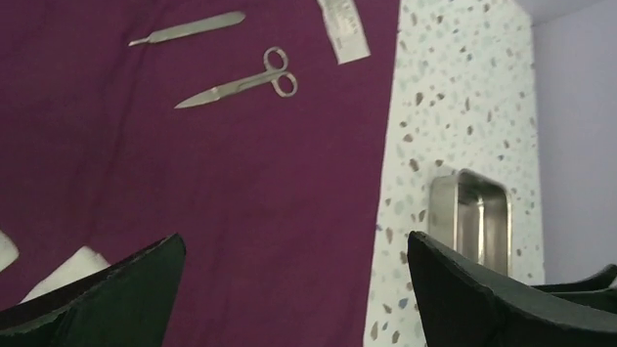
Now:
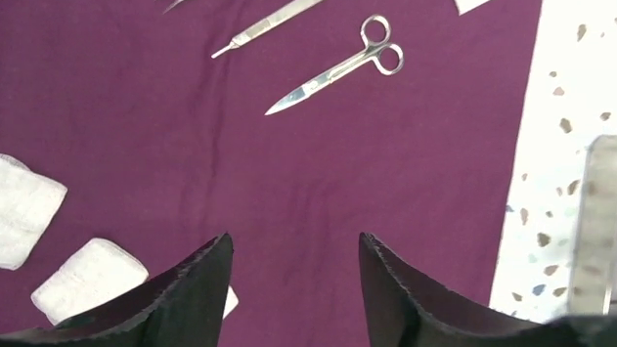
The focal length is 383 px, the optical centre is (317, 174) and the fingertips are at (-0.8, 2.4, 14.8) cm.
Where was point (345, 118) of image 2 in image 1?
[247, 126]
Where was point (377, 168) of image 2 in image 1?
[274, 175]
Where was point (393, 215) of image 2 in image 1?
[286, 220]
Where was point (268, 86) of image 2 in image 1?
[180, 84]
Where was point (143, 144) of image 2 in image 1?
[40, 110]
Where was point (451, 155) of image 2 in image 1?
[334, 174]
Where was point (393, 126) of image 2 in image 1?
[288, 140]
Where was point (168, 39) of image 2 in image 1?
[87, 17]
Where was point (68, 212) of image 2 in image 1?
out of view
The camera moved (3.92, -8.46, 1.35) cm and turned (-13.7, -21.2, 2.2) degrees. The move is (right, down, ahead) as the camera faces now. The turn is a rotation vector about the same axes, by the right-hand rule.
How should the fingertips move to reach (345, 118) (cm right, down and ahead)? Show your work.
Match in image 1: (247, 126)
Lens distortion: small
Without the rotation = (247, 126) rotated by (13.7, 21.2, -2.2) degrees = (387, 27)
Parallax in y = 27 - 118 = -91 px
Pixels from centre = 27 - 174 = -147 px
Depth = (focal length * move down - pixels from centre * move ahead) / parallax = (383 * (-8.46) - (-147) * 1.35) / (-91) = (-3240.18 - (-198.45)) / (-91) = -3041.73 / (-91) = 33.4 cm
Right of the camera = (x - centre x) * depth / focal length = (345 - 317) * 33.4 / 383 = 2.4 cm
Down from the camera = (y - centre y) * depth / focal length = (118 - 174) * 33.4 / 383 = -4.9 cm
From the fingertips = (right, down, depth) - fingertips = (2.4, -4.9, 33.4) - (-0.8, 2.4, 14.8) = (3.2, -7.3, 18.6) cm
If I closed now, would that point be between the fingertips? no
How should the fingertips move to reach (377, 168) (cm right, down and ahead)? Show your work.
Match in image 1: (274, 175)
Lens distortion: small
Without the rotation = (274, 175) rotated by (13.7, 21.2, -2.2) degrees = (418, 78)
Parallax in y = 78 - 168 = -90 px
Pixels from centre = 78 - 174 = -96 px
Depth = (focal length * move down - pixels from centre * move ahead) / parallax = (383 * (-8.46) - (-96) * 1.35) / (-90) = (-3240.18 - (-129.6)) / (-90) = -3110.58 / (-90) = 34.6 cm
Right of the camera = (x - centre x) * depth / focal length = (377 - 317) * 34.6 / 383 = 5.4 cm
Down from the camera = (y - centre y) * depth / focal length = (168 - 174) * 34.6 / 383 = -0.5 cm
From the fingertips = (right, down, depth) - fingertips = (5.4, -0.5, 34.6) - (-0.8, 2.4, 14.8) = (6.2, -2.9, 19.8) cm
If I closed now, would that point be between the fingertips? no
